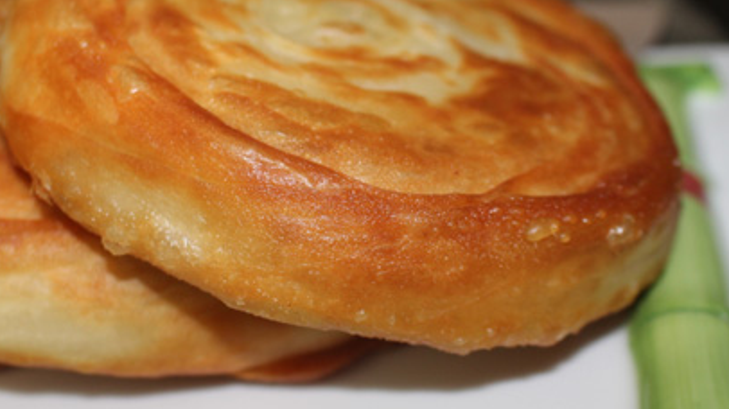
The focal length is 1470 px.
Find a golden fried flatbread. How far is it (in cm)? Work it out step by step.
Pixel: (338, 124)
Opposite edges: (9, 27), (672, 226)
Size in pixels = sqrt((672 - 9)^2 + (226 - 27)^2) = 692 px
Physical size ≈ 13.8 cm
Distance = focal length * physical size / size in pixels = 1470 * 13.8 / 692 = 29.3 cm
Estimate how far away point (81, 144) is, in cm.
27.8
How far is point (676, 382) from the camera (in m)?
0.28
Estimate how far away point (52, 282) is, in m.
0.29
